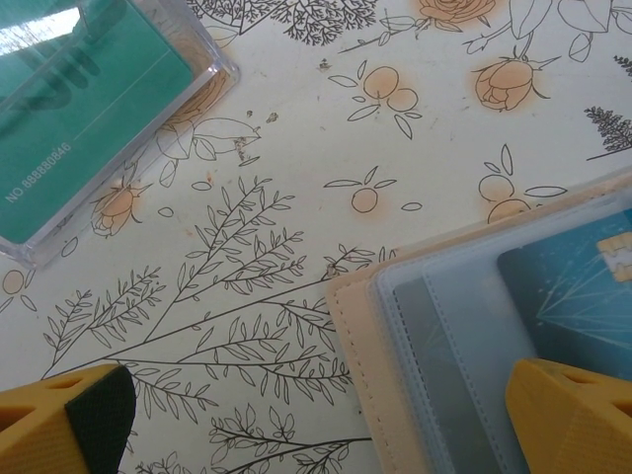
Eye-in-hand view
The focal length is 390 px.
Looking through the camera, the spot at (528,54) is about 124 millimetres away.
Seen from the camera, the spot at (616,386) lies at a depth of 74 millimetres.
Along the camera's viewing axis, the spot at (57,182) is 132 millimetres out.
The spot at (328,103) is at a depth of 135 millimetres.
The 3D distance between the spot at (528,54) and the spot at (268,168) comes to 92 millimetres.
